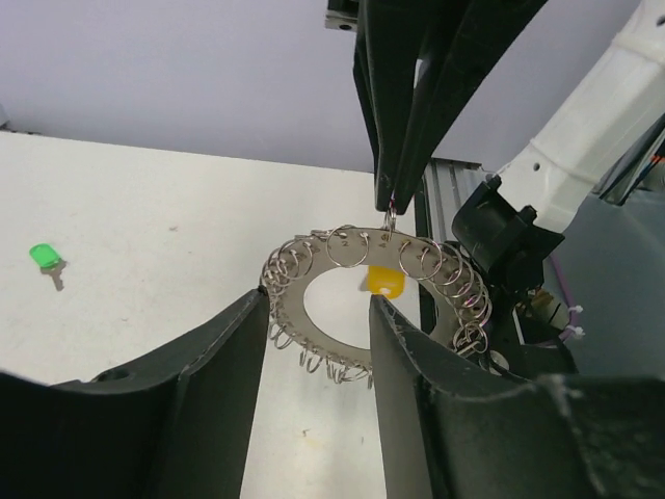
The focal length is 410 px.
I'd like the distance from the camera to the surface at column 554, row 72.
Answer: Roughly 56.4 centimeters
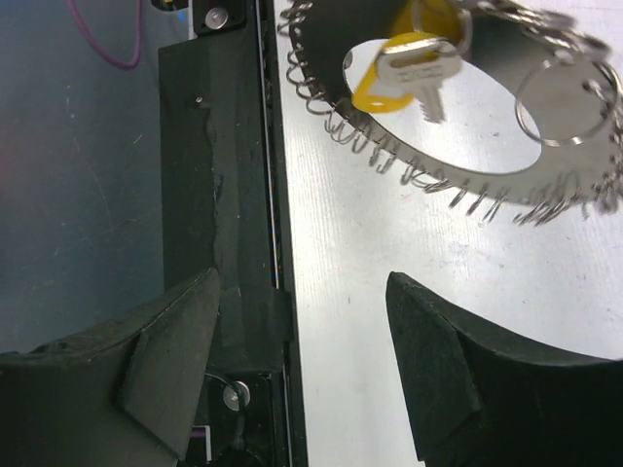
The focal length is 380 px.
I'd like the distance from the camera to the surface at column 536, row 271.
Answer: Roughly 35.7 centimeters
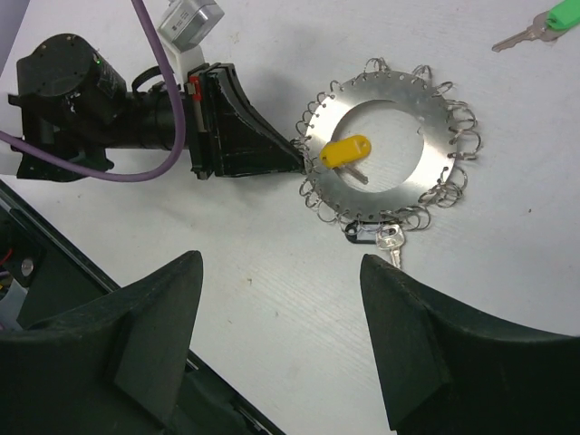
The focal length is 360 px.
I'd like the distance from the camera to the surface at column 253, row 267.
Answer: Roughly 38.0 centimeters
